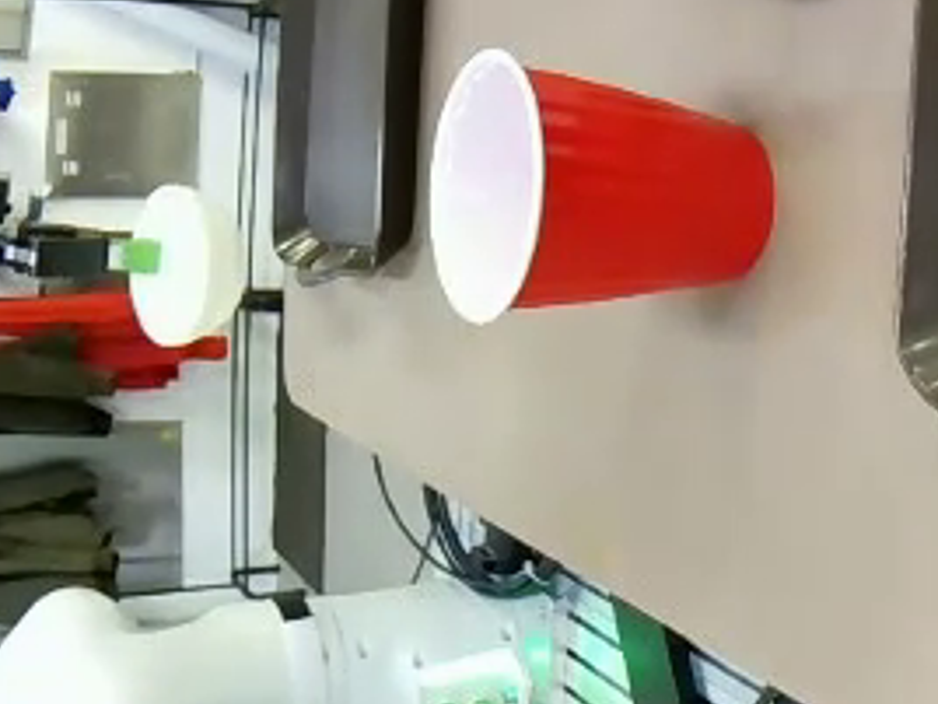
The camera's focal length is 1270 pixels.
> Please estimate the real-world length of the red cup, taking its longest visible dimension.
Approximately 0.131 m.
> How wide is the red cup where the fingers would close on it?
About 0.076 m across.
